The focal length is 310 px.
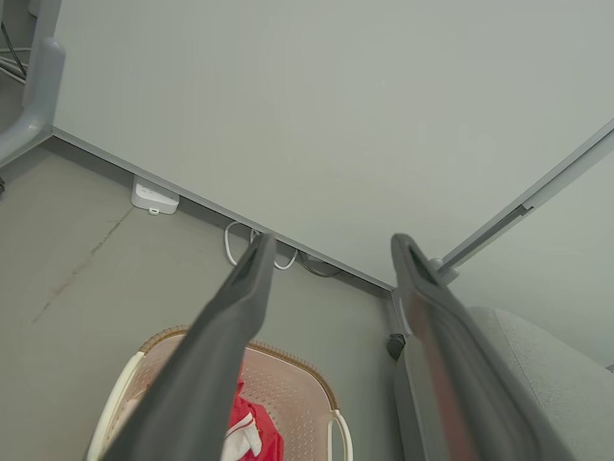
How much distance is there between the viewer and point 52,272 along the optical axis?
545 millimetres

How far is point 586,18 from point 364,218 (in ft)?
1.89

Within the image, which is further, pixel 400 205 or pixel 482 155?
pixel 400 205

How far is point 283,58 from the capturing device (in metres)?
0.54

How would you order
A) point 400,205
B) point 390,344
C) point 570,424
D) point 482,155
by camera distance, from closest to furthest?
point 570,424
point 482,155
point 400,205
point 390,344

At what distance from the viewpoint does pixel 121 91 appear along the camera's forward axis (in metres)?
0.59

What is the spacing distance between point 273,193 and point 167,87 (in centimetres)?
28.6

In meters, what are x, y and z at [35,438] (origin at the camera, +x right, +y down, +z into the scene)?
(-0.332, 0.254, 0.404)

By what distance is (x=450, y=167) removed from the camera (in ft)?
2.18

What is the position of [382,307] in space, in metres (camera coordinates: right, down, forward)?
(0.240, 0.242, 0.975)

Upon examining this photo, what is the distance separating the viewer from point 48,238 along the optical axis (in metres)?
0.58

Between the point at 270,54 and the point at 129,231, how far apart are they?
44.7 centimetres

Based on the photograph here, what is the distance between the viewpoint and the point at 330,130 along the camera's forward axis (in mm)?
623

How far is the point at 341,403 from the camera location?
0.66m

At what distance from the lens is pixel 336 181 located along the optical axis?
70.0 centimetres

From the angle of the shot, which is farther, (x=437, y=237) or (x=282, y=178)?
(x=437, y=237)

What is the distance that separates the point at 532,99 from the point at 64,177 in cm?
95.9

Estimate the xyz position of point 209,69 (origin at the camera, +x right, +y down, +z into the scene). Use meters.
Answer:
(-0.171, -0.284, 0.561)

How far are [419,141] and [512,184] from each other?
27.1cm

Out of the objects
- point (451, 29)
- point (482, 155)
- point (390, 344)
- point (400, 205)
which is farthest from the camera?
point (390, 344)

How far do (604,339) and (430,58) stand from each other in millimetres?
1357

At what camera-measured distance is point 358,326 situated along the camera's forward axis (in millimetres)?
854

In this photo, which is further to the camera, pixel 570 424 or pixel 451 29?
pixel 451 29
